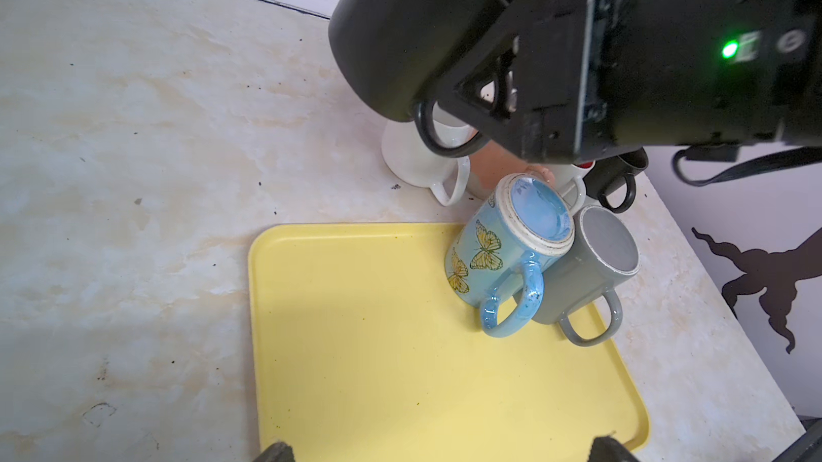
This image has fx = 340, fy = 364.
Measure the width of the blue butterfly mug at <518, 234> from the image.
The blue butterfly mug at <518, 234>: about 8.5 cm.
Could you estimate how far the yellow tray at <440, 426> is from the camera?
Maybe 29.3 cm.
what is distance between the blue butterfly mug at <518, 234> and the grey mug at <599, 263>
Somewhere around 8.7 cm.
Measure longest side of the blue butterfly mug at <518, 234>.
That's around 13.1 cm.
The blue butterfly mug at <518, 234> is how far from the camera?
Roughly 28.0 cm.
